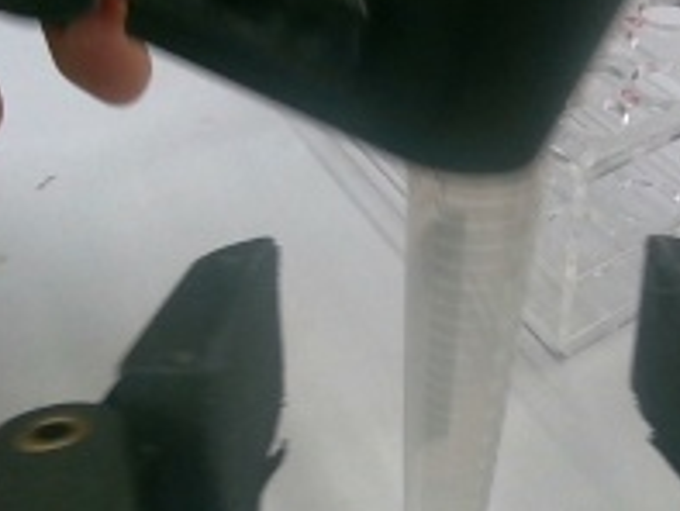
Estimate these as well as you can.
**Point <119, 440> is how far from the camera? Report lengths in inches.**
roughly 2.8 inches

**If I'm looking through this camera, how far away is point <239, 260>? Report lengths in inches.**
roughly 3.8 inches

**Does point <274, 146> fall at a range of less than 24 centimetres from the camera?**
nope

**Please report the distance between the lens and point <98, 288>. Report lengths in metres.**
roughly 0.260 metres

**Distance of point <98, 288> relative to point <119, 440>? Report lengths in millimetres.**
roughly 198 millimetres

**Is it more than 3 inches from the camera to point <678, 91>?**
yep

